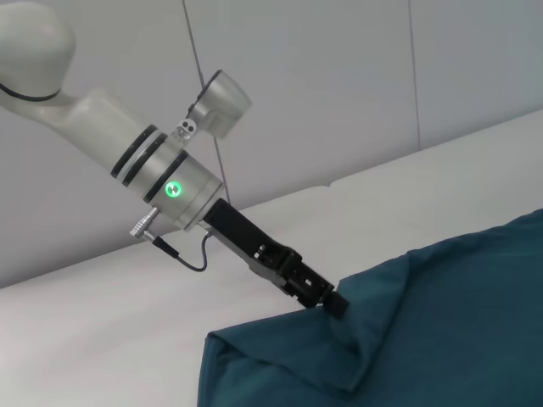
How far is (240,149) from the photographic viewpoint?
31.64 inches

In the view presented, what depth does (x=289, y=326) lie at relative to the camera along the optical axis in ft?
1.618

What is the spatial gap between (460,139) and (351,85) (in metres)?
0.257

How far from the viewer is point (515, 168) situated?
773 mm

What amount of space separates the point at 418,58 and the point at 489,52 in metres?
0.162

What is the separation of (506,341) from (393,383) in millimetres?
103

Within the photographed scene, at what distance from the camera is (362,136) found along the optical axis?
901mm

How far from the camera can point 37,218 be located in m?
0.718

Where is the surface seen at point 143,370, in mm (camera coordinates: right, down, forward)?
(-126, 157, 491)

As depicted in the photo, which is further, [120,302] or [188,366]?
[120,302]

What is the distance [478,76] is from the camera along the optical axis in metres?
0.968

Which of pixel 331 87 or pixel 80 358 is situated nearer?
pixel 80 358

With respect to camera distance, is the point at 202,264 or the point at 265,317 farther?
the point at 202,264

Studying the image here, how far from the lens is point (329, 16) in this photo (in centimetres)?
80.2

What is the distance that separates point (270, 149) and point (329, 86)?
0.143 meters

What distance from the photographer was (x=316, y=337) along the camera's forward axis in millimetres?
477

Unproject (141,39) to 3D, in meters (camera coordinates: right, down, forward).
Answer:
(-0.183, -0.223, 0.697)
